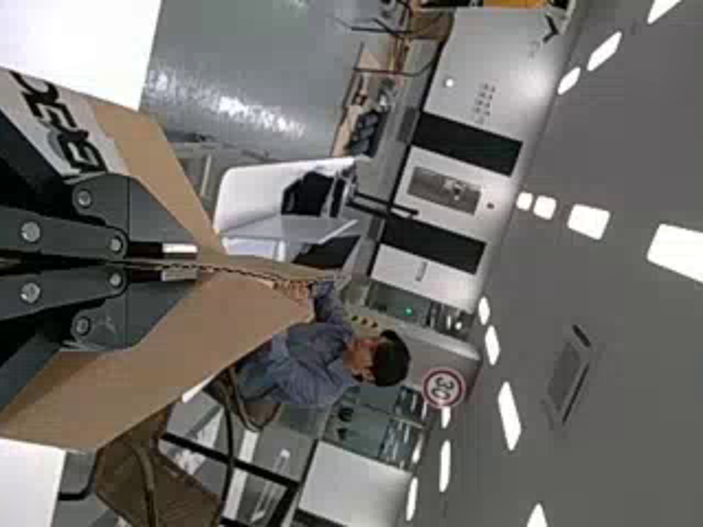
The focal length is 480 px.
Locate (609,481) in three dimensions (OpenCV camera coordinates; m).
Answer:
(1.661, 1.411, 2.927)

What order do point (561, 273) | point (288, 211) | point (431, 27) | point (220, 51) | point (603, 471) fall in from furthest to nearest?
point (561, 273) > point (431, 27) > point (603, 471) > point (220, 51) > point (288, 211)

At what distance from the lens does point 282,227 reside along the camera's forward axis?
1223 millimetres

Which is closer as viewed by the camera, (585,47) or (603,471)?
(603,471)

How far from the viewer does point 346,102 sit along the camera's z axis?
14.332 feet

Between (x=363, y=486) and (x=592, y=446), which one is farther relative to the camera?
(x=363, y=486)

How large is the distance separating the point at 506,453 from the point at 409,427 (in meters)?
6.458

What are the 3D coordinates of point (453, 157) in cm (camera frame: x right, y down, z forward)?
(216.2, -224.8, 987.0)

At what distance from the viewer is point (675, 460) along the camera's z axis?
7.775ft

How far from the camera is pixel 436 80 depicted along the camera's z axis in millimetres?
9688

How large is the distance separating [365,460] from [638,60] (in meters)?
9.774

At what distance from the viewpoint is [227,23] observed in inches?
90.54

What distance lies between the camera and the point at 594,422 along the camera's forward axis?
11.113ft

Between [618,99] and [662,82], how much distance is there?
1171 mm

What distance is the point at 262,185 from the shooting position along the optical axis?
1278 mm

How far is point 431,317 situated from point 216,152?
9.057m

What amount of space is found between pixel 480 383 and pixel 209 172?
6341mm

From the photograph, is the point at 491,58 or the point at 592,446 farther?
the point at 491,58

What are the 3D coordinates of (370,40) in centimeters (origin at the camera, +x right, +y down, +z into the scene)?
(18.5, -213.6, 452.0)

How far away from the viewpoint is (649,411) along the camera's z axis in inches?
107.68

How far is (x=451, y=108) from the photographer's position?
9.704m

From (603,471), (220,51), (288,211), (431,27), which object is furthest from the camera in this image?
(431,27)

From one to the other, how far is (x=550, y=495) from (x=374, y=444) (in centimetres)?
821.8
